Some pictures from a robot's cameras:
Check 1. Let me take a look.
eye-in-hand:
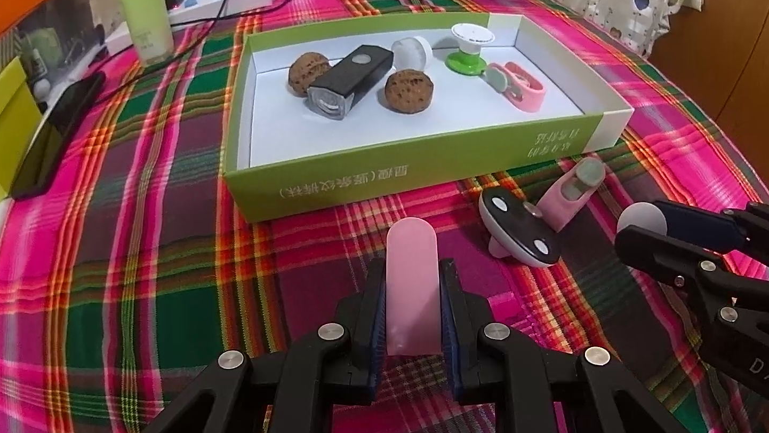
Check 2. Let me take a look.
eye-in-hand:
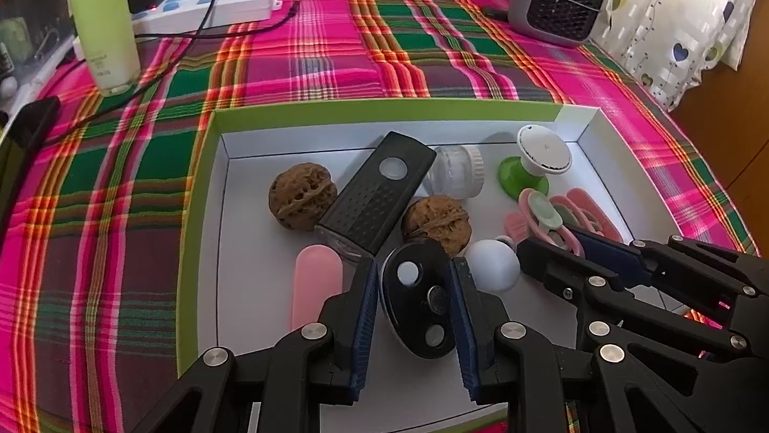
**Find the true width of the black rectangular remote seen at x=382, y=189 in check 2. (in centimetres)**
That'd be about 2.7 cm.

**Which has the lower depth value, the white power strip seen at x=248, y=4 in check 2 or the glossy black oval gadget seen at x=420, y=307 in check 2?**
The glossy black oval gadget.

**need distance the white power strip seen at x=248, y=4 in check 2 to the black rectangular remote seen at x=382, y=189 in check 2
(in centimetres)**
Close to 25.2 cm.

